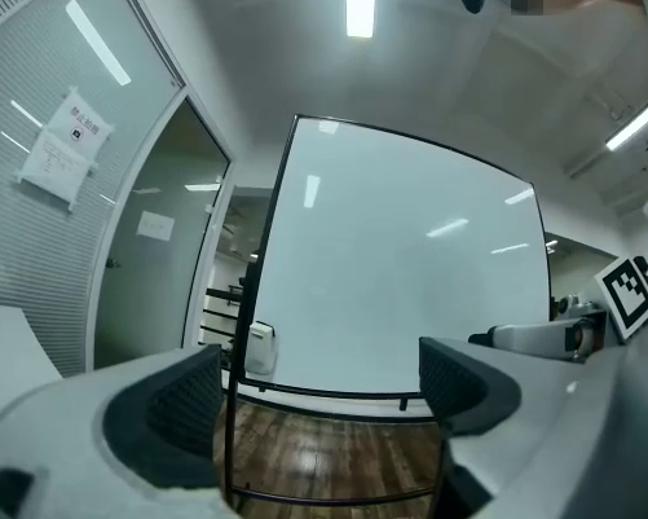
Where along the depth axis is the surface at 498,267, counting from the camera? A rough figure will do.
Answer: Maybe 23 inches.
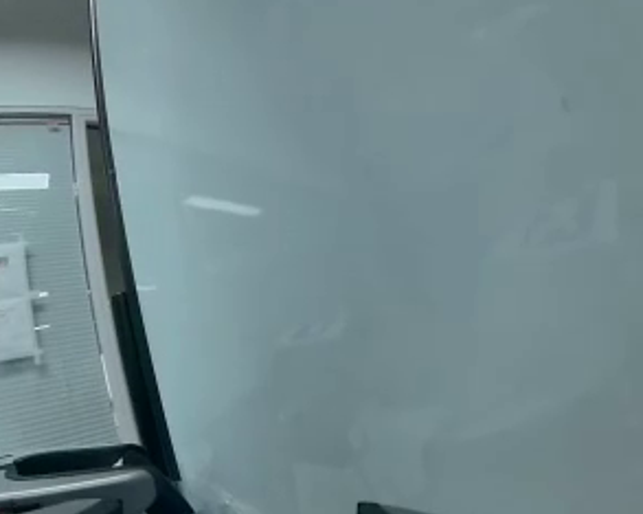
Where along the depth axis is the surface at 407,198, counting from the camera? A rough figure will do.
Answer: Maybe 5 inches.
